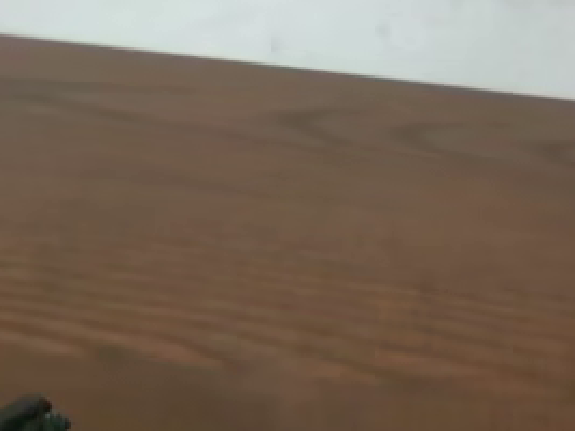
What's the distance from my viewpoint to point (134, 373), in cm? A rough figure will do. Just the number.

32

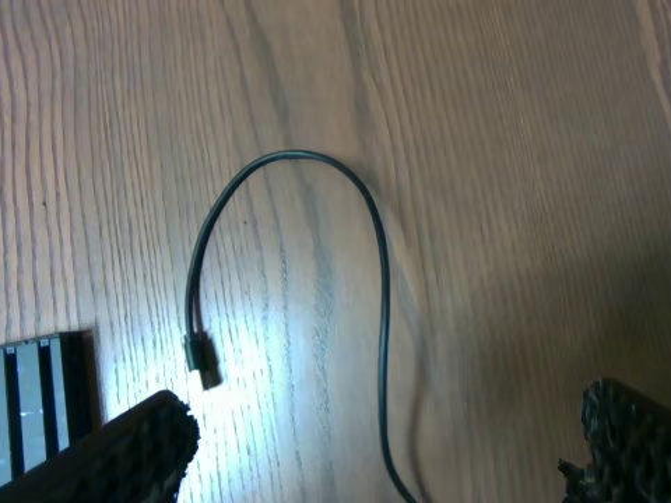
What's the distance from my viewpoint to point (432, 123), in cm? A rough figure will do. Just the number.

29

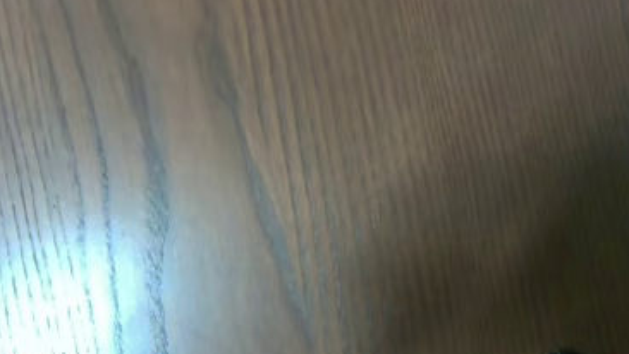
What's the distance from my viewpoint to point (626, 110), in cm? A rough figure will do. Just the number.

27

